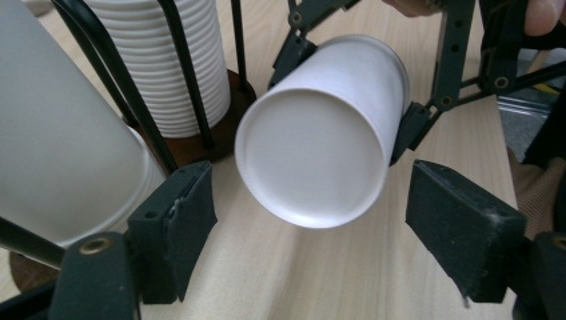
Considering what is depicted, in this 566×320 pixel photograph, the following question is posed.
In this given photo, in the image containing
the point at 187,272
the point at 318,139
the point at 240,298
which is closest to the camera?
the point at 187,272

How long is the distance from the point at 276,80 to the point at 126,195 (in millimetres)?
95

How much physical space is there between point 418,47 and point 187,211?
1.049 ft

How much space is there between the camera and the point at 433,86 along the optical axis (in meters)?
0.140

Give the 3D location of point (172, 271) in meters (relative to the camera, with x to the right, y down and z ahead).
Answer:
(-0.026, 0.026, 0.068)

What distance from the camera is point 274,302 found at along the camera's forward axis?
0.162 metres

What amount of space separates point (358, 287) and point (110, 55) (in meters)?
0.168

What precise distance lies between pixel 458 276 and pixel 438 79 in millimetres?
94

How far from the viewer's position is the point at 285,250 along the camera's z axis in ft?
0.589

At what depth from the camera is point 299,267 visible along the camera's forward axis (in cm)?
17.4

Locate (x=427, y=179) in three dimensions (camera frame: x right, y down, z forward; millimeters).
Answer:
(42, 5, 83)

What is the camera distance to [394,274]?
6.81 inches

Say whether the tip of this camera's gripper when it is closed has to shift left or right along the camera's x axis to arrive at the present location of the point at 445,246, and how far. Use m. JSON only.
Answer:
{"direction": "right", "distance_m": 0.034}

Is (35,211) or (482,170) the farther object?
(482,170)

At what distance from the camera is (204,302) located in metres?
0.161

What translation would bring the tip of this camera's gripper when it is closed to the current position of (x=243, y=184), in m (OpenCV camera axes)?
(-0.038, 0.010, 0.092)

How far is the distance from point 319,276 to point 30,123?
0.500ft

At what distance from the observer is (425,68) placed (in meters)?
0.288

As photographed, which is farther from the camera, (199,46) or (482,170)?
(482,170)

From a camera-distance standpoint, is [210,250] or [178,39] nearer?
[178,39]

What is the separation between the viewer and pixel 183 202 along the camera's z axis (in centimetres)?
7.4

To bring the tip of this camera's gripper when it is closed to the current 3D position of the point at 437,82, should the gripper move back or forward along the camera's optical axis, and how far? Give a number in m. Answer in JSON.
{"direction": "forward", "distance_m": 0.020}

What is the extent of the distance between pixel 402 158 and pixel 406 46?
0.155 metres

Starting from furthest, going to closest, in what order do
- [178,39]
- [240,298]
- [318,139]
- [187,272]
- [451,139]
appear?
[451,139]
[240,298]
[178,39]
[318,139]
[187,272]

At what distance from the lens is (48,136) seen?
0.096m

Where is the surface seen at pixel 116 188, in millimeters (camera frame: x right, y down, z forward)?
(-74, 12, 127)

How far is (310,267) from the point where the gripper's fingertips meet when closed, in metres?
0.083
